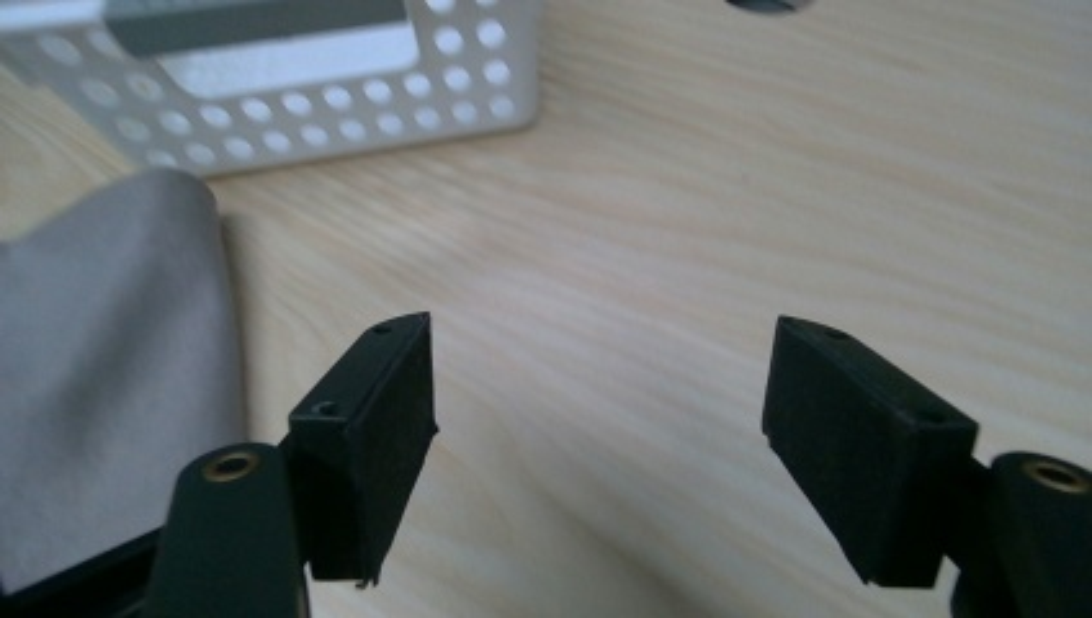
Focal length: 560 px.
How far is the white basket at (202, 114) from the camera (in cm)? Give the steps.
Actual size ≈ 15.6 cm
Edge pixels: (52, 87), (536, 87)
Size in the image = 536 − 52 = 484 px
Distance from the camera = focal length × actual size / size in the image = 560 × 15.6 / 484 = 18.0 cm
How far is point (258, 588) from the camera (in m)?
0.049
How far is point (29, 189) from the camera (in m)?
0.223
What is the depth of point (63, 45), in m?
0.162
